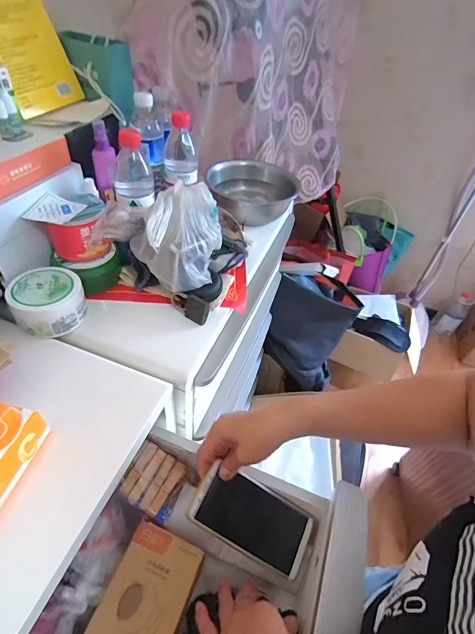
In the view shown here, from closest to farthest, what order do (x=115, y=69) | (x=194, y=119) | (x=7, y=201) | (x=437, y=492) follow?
(x=7, y=201) < (x=115, y=69) < (x=194, y=119) < (x=437, y=492)

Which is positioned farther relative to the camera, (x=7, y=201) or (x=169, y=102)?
(x=169, y=102)

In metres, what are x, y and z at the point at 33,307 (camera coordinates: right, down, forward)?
(-0.268, -0.013, 0.461)

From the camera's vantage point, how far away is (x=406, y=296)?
5.822 ft

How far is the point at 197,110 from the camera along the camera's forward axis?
680mm

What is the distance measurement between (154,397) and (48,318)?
0.177m

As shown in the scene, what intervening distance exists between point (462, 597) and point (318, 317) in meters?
0.956

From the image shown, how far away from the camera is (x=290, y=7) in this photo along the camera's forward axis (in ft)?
2.408

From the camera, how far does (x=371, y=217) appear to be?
1.687 m

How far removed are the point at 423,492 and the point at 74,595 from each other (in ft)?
3.807

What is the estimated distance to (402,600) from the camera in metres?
0.256

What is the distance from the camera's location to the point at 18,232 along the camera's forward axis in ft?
1.609

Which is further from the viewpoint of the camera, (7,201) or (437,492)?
(437,492)

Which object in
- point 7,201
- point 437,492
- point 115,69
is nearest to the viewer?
point 7,201

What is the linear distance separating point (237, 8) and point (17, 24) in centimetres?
34.2

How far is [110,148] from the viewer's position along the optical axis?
1.847 feet

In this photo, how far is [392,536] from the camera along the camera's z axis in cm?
124.5

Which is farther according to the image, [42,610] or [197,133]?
[197,133]

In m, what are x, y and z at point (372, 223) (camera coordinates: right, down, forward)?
(0.647, -0.448, 1.685)

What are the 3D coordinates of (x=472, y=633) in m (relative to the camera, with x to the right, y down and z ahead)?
(0.135, 0.182, 0.202)

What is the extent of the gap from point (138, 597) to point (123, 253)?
46.7cm

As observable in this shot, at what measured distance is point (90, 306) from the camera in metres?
0.545

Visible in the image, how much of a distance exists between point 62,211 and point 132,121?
9.59 inches
